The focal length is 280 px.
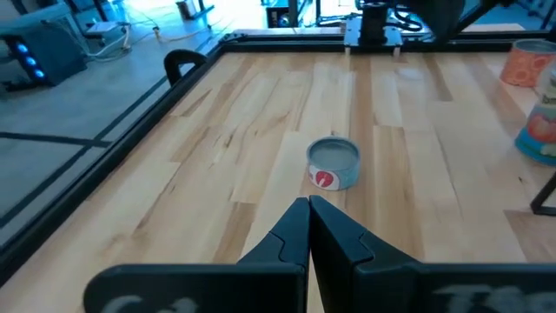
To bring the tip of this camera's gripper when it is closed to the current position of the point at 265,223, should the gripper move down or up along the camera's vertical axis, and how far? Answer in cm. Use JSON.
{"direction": "down", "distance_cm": 5.1}

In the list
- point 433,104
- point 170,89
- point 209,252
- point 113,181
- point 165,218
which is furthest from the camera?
point 170,89

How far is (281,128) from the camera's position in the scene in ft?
1.460

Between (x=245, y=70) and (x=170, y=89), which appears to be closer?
(x=170, y=89)

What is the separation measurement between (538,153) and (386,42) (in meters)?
0.384

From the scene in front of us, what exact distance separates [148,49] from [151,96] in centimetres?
126.7

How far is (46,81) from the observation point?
2.679m

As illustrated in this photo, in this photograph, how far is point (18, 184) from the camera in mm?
1666

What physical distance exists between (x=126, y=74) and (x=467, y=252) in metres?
3.202

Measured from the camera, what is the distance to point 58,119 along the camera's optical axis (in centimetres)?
221.9

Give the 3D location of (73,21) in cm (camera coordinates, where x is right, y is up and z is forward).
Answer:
(-223.9, 149.0, 300.6)

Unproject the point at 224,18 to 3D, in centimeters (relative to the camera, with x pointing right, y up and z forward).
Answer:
(-74.3, 185.7, 369.7)

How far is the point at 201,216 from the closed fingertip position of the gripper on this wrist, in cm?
24.4

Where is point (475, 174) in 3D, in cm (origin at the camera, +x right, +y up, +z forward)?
(23.7, -1.8, 33.9)

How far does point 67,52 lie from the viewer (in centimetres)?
280.6

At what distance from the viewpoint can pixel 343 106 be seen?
0.479m

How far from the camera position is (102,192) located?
36.9 cm

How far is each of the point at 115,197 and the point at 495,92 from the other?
1.992 feet

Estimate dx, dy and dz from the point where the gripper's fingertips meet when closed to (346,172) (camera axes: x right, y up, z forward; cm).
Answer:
(6.5, 0.4, 21.3)

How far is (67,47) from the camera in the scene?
280.0 cm

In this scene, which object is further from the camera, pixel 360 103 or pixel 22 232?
pixel 360 103

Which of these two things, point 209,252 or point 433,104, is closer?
point 209,252

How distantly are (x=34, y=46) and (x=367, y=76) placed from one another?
3.194 metres

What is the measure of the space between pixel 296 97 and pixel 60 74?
3232mm

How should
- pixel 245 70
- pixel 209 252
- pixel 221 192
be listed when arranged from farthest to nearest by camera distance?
pixel 245 70
pixel 221 192
pixel 209 252

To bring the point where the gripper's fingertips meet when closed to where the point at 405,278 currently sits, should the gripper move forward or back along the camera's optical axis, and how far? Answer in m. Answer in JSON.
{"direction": "back", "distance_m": 0.071}

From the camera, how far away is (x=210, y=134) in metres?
0.448
